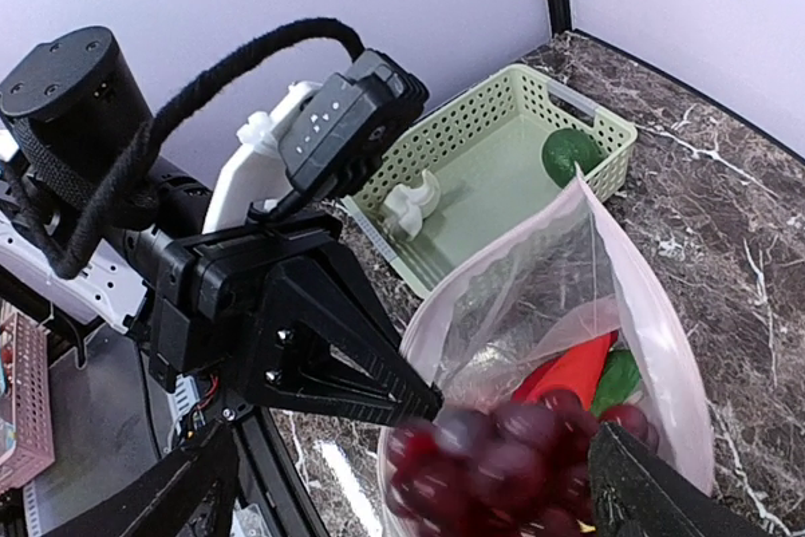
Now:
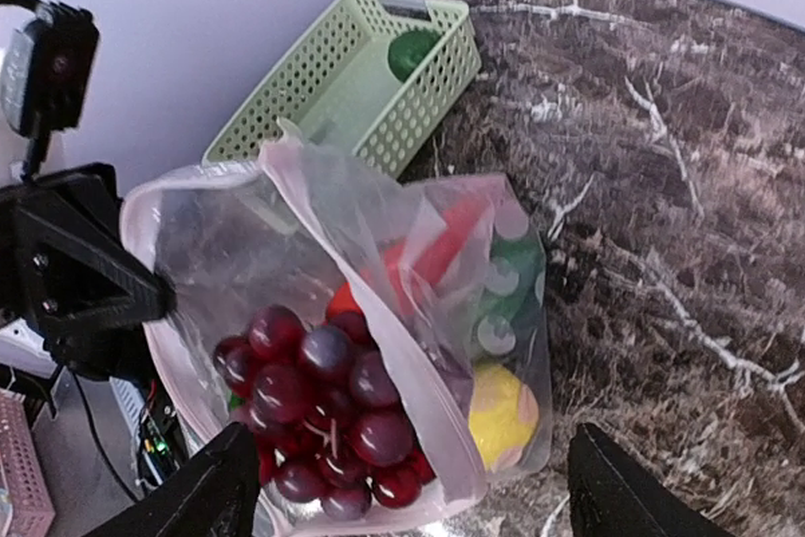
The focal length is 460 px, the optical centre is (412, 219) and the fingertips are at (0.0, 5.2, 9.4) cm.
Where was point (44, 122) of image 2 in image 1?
[336, 188]
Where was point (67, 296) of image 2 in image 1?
[291, 367]
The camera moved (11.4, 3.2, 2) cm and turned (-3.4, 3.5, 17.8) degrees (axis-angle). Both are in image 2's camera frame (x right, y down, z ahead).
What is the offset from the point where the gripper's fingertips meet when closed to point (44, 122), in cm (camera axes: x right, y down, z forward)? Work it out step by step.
In image 1: (336, 188)
Lens distortion: too large to triangulate
Depth by eye ≈ 14.4 cm
Right of the camera ≈ -15.1 cm
Down from the camera ≈ -4.0 cm
Offset = (right, down, depth) - fingertips = (-15.1, -4.0, 14.4) - (0.0, 5.2, 9.4) = (-15.1, -9.2, 5.0) cm
Between the fingers? no
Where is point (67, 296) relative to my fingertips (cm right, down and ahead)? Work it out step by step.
In image 1: (291, 367)
Lens distortion: too large to triangulate
Depth by eye ≈ 15.8 cm
Right of the camera ≈ -14.9 cm
Down from the camera ≈ 3.3 cm
Offset = (right, down, depth) - fingertips = (-14.9, 3.3, 15.8) - (0.0, 5.2, 9.4) = (-14.9, -1.9, 6.4) cm
Between the fingers? no
